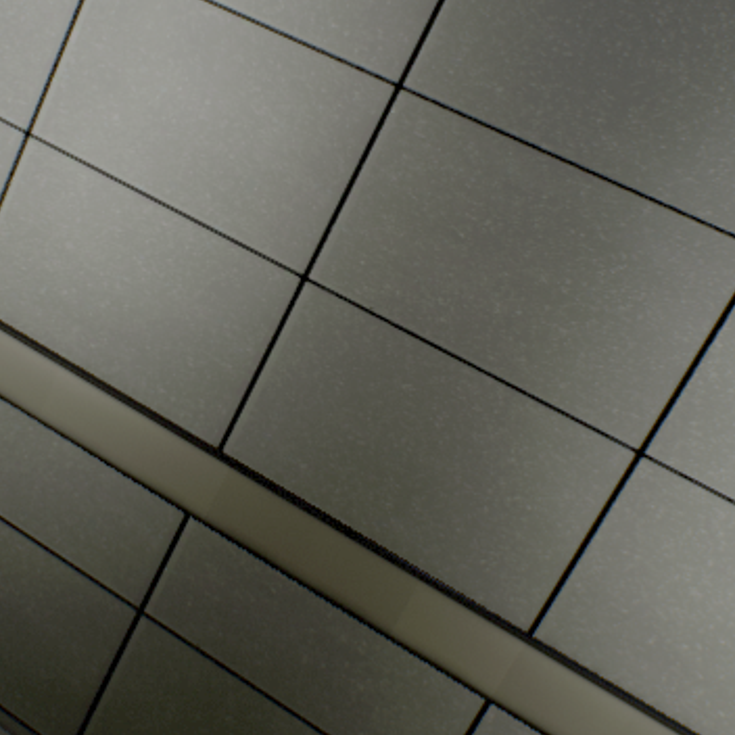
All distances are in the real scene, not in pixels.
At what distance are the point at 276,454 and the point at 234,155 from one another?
0.73 meters

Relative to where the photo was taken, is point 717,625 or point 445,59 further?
point 717,625

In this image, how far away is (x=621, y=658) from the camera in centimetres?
169

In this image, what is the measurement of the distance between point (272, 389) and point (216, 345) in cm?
17

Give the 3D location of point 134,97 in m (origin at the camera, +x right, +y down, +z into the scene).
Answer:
(-0.57, -0.67, 1.50)

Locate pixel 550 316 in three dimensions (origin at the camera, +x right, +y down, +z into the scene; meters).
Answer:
(0.39, -0.12, 1.53)

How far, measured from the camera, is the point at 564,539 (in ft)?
5.38

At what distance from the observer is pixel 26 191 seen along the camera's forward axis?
1.58 meters

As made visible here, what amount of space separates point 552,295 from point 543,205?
0.64 ft

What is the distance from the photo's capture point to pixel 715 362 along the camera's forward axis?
153 centimetres

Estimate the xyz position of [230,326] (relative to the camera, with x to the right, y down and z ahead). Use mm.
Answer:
(-337, -104, 1606)

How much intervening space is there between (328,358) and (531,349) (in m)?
0.45

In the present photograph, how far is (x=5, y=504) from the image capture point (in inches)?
69.8

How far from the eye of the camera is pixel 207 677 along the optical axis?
5.95ft

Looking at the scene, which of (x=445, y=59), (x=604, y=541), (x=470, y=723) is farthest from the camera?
(x=470, y=723)

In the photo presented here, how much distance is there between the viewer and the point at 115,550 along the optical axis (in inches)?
69.5

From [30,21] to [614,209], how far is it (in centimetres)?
147

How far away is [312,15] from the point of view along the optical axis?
143cm

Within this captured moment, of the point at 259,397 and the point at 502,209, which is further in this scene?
the point at 259,397

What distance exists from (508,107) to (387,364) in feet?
2.07

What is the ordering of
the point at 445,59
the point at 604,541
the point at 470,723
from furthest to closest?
1. the point at 470,723
2. the point at 604,541
3. the point at 445,59

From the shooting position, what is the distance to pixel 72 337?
1.65m

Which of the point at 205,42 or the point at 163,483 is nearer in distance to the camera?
the point at 205,42
